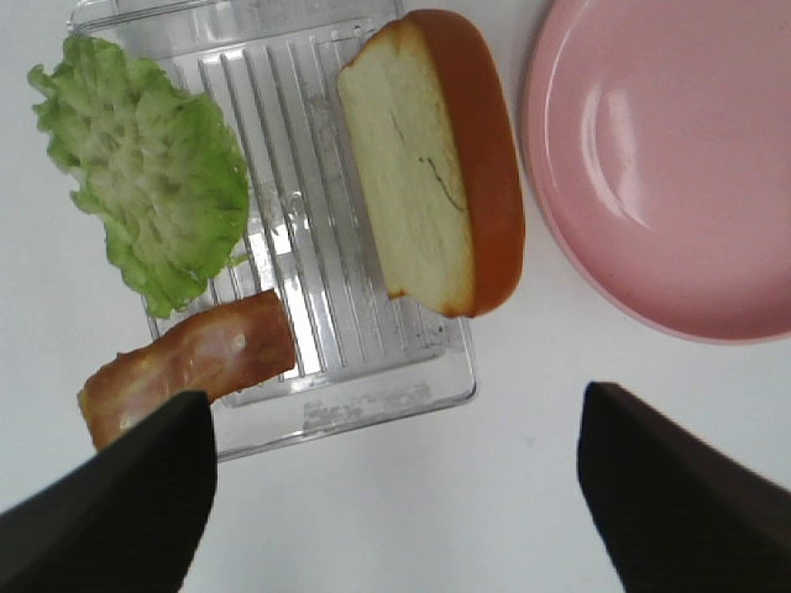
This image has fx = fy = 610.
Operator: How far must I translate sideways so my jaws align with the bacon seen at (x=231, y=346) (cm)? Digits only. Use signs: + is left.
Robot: +7.7
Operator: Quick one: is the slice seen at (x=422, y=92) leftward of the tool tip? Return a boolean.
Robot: false
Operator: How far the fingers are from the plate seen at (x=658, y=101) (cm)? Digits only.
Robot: 25.6
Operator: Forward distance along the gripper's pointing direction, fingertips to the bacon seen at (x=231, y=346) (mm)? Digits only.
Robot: 168
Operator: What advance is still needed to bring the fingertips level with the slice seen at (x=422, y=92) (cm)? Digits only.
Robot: 8.9
